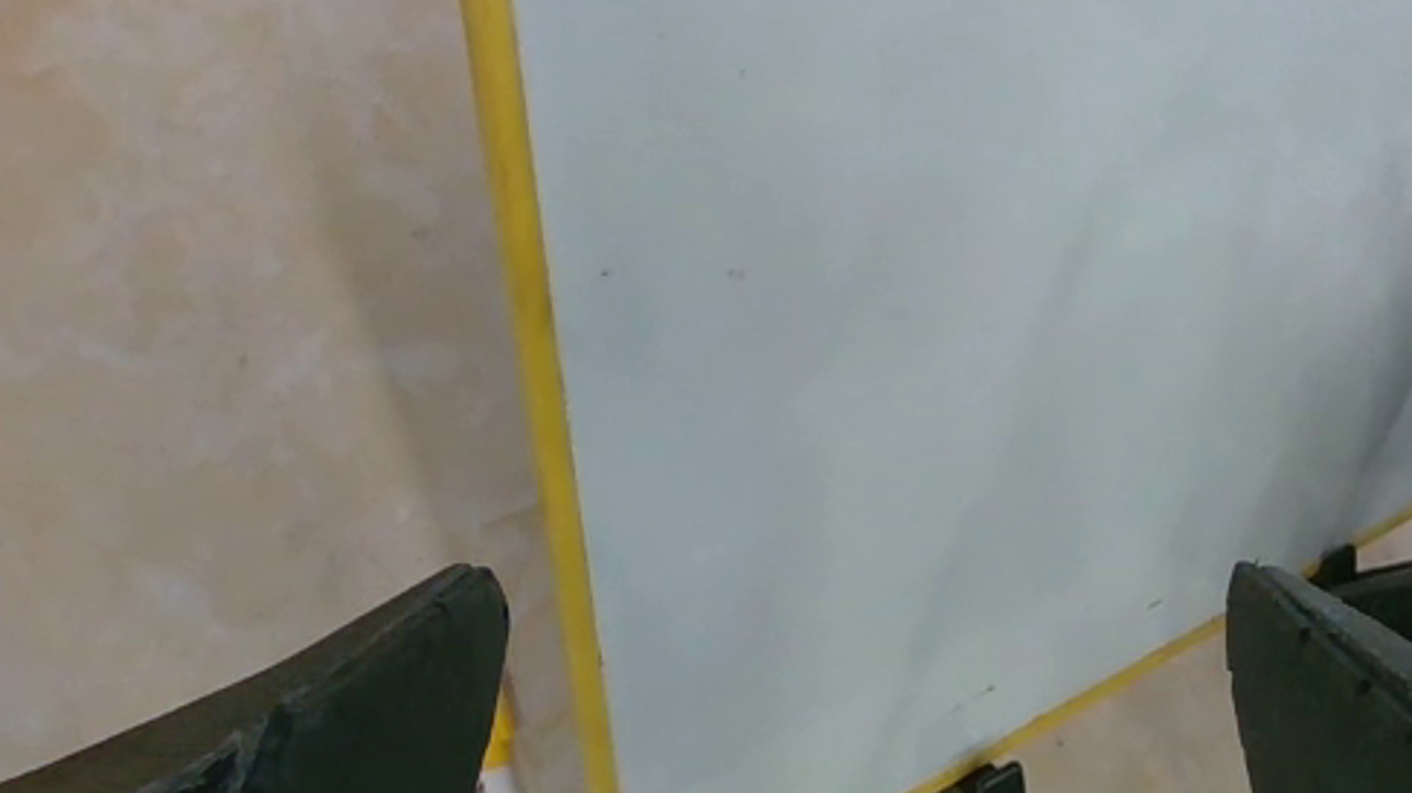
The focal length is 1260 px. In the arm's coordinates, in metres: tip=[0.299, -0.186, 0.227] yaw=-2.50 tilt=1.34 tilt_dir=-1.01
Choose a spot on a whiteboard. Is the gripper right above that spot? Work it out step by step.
Whiteboard: at (1050, 65)
Going straight down, the gripper lands at: (650, 787)
Offset right in the picture ~ 0.043 m
Offset up in the picture ~ 0.110 m
Picture right, in the arm's axes = (cos(yaw), sin(yaw)) = (cos(-2.50), sin(-2.50)) = (-0.801, -0.598)
Picture up, in the arm's axes = (-sin(yaw), cos(yaw)) = (0.598, -0.801)
Move = offset right * picture right + offset up * picture up = 0.043 * (-0.801, -0.598) + 0.110 * (0.598, -0.801) = (0.031, -0.114) m
Goal = tip + move = (0.299, -0.186) + (0.031, -0.114) = (0.330, -0.300) m
Length of the move = sqrt(0.031**2 + (-0.114)**2) = 0.118 m
Lined up (within 0.02 m)? 0.118 >= 0.02, so no
